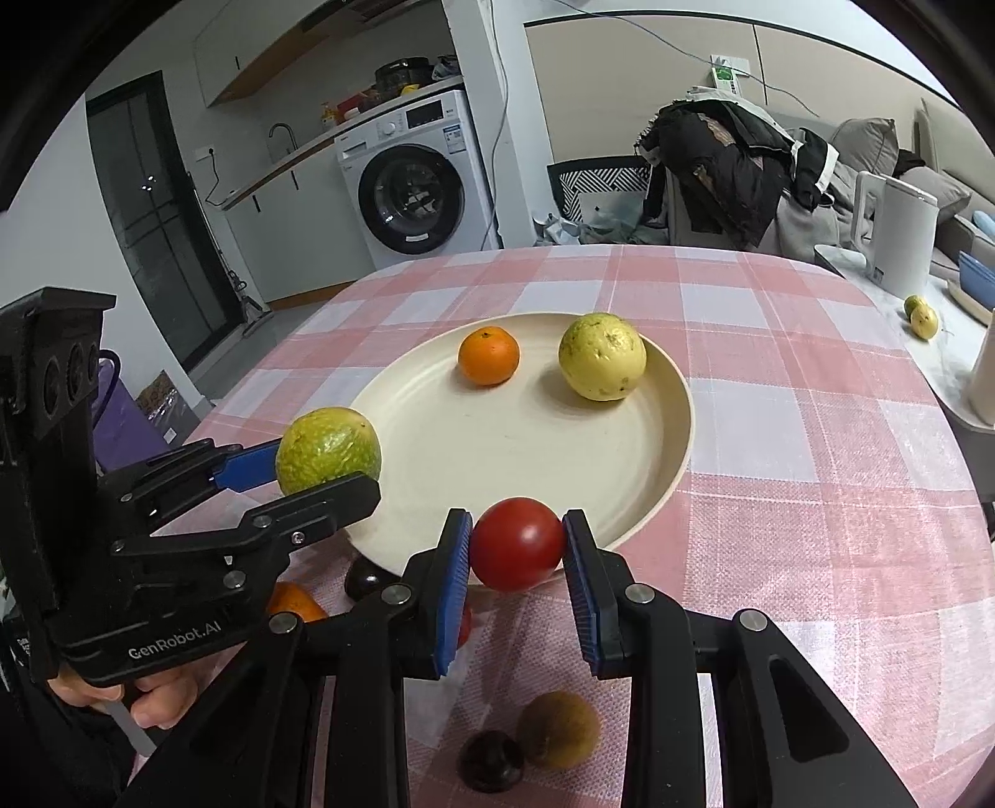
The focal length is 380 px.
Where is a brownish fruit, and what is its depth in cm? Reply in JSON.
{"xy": [559, 728], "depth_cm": 8.9}
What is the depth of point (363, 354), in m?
0.34
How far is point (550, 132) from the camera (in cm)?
140.9
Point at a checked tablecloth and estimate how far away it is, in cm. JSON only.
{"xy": [808, 497], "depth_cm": 14.6}
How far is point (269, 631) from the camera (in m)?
0.06
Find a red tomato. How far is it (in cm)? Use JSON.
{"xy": [515, 544], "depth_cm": 10.8}
